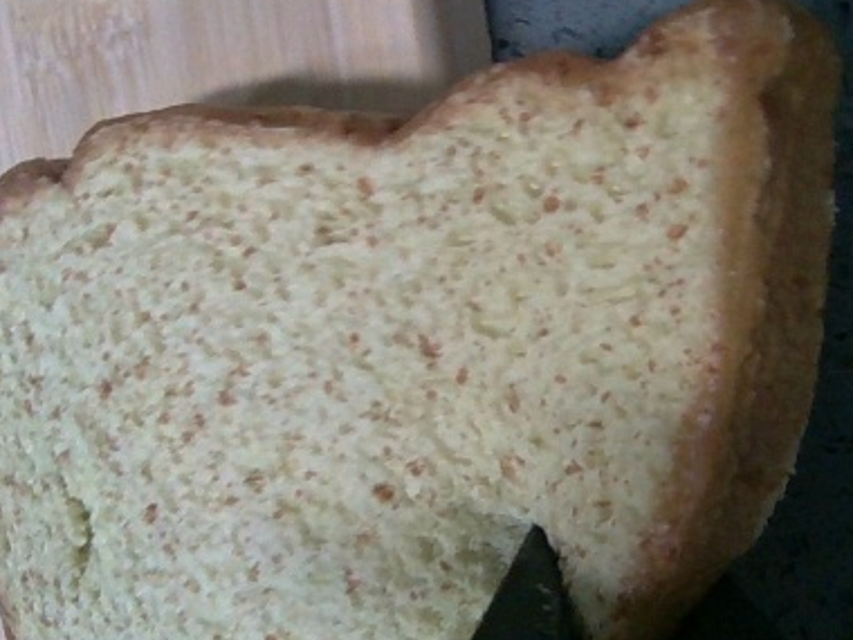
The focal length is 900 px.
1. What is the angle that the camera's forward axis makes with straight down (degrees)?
37 deg
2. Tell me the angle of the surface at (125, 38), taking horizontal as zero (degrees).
1 deg
